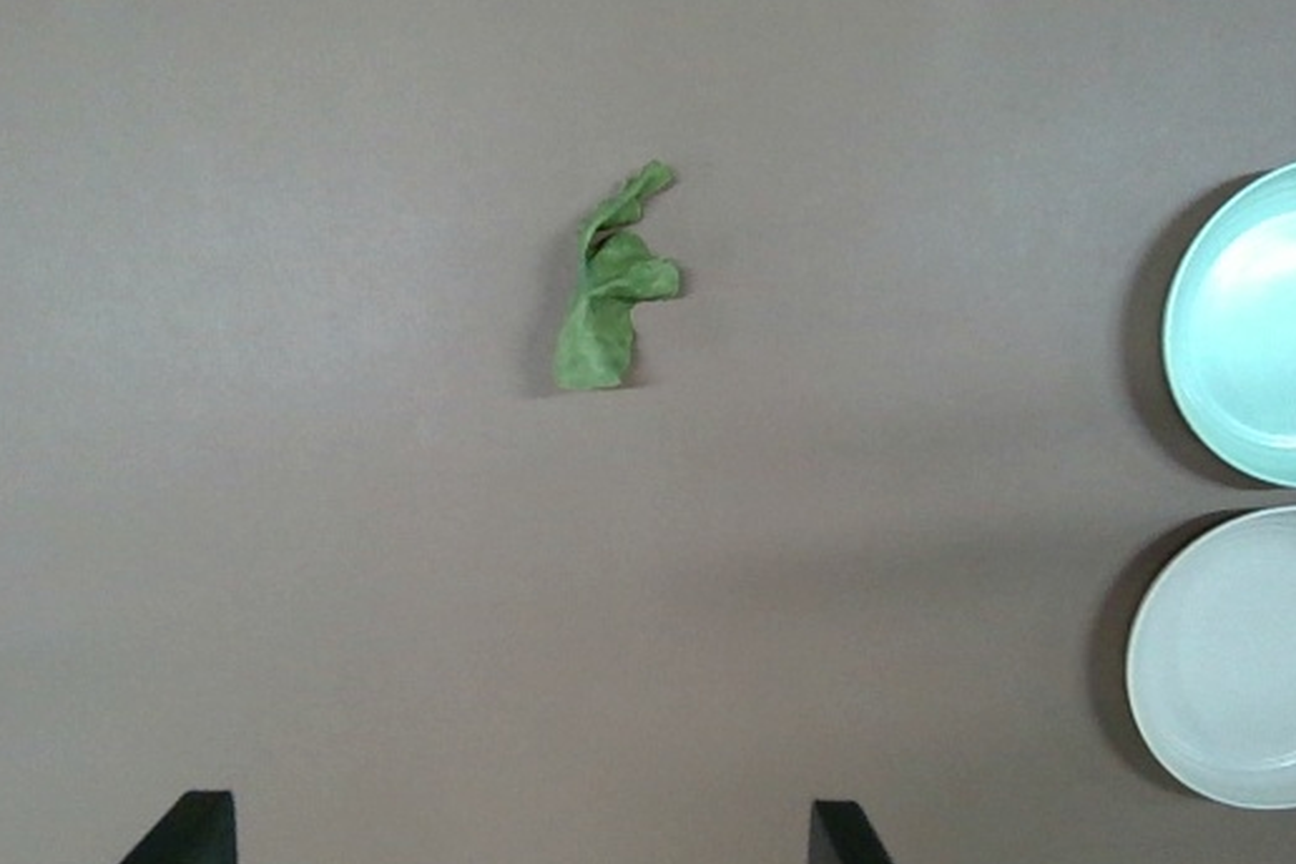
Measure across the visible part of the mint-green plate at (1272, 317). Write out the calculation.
Actual span ≈ 18.4 cm
Edge pixels: (1272, 174), (1272, 480)
Span in the image = 480 - 174 = 306 px
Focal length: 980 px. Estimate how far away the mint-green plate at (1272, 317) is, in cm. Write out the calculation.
Distance from the camera = focal length × actual span / span in the image = 980 × 18.4 / 306 = 58.9 cm
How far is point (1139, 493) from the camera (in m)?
0.619
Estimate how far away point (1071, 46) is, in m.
0.581
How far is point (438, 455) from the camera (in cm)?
62.0
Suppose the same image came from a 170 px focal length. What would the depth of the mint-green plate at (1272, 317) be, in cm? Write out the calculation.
Distance from the camera = focal length × actual span / span in the image = 170 × 18.4 / 306 = 10.2 cm
